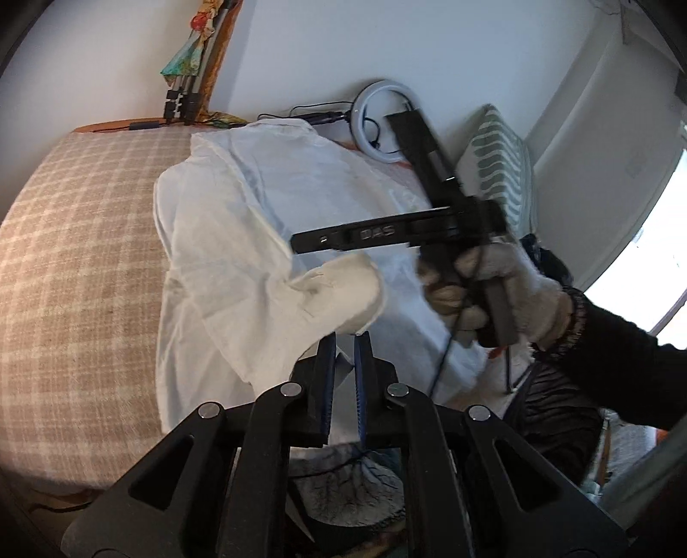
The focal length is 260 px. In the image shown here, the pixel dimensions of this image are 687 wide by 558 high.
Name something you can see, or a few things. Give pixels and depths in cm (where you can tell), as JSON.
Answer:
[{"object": "sleeve cuff", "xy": [344, 295]}, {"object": "ring light", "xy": [387, 117]}, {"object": "striped cushion", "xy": [498, 171], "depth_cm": 84.1}]

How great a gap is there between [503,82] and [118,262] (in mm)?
1258

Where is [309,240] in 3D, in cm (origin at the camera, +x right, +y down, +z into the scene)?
(-2.6, -2.7, 20.1)

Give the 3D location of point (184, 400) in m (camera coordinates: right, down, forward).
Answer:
(-0.117, 0.091, 0.157)

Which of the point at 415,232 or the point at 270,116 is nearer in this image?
the point at 415,232

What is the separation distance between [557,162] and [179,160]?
1.754m

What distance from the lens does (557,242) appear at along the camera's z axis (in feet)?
3.796

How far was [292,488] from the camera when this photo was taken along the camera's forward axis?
0.303 metres

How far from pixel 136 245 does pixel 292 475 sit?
370mm

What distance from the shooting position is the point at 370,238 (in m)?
0.185

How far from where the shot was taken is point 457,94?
72.2 cm

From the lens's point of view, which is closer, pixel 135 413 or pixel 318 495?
pixel 135 413

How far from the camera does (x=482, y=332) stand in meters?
0.201

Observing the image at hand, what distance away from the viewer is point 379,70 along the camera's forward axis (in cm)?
57.8

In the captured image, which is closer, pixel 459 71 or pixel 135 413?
pixel 135 413

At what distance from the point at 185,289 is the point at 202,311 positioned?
2.8 centimetres

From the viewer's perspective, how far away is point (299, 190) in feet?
1.277

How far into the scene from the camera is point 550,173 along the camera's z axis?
113.9 cm
